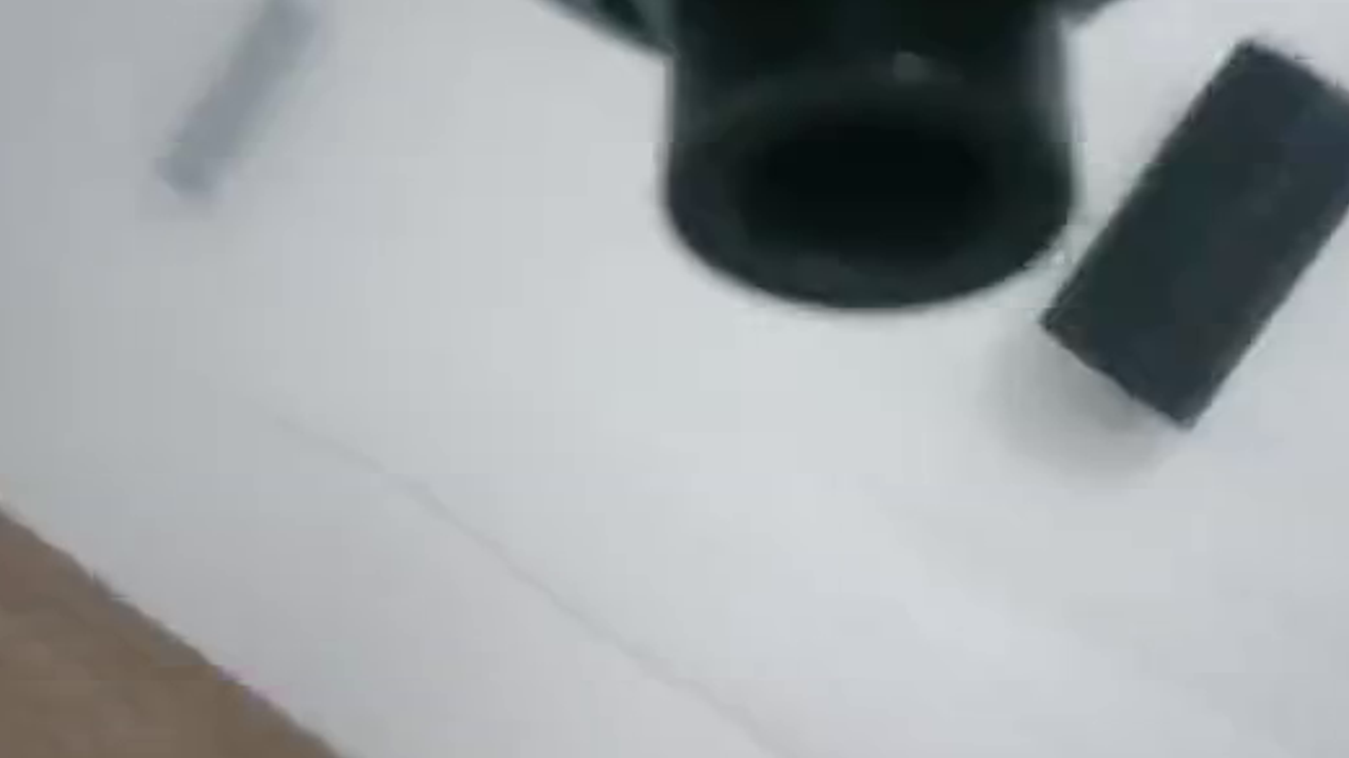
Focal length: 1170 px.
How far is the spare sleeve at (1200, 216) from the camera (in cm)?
21.9
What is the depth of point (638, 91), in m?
0.256
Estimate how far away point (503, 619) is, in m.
0.259
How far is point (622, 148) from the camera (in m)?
0.256
